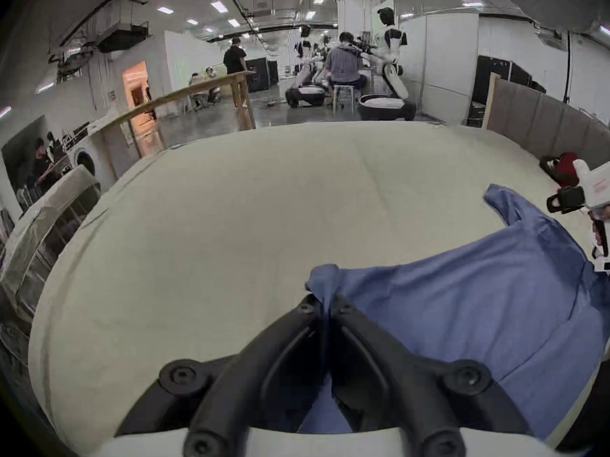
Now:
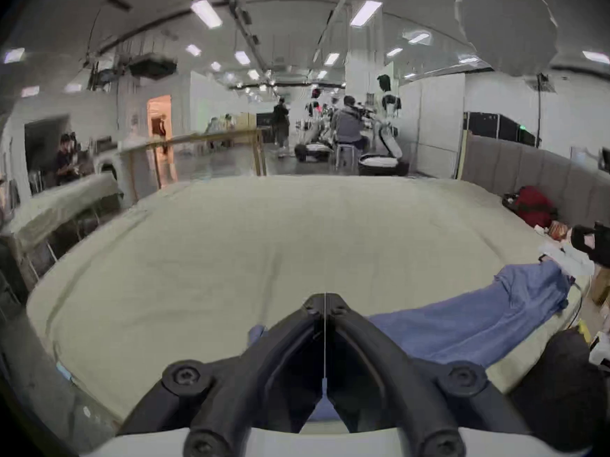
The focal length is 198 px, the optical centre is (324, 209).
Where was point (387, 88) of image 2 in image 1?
[390, 22]
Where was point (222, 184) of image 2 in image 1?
[191, 151]
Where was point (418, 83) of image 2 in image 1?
[422, 20]
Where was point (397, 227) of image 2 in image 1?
[448, 213]
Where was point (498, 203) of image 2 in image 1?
[537, 166]
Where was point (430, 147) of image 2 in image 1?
[437, 88]
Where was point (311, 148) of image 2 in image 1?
[304, 91]
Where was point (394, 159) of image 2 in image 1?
[400, 100]
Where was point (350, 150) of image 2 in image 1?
[348, 91]
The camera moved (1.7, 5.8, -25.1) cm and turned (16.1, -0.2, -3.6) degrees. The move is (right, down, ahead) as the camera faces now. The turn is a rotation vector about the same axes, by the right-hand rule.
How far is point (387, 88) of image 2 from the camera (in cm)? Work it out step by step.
Match in image 1: (390, 22)
Lens distortion: too large to triangulate
Depth by eye: about 231.7 cm
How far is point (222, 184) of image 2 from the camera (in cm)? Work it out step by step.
Match in image 1: (191, 151)
Lens distortion: too large to triangulate
Depth by eye: about 95.0 cm
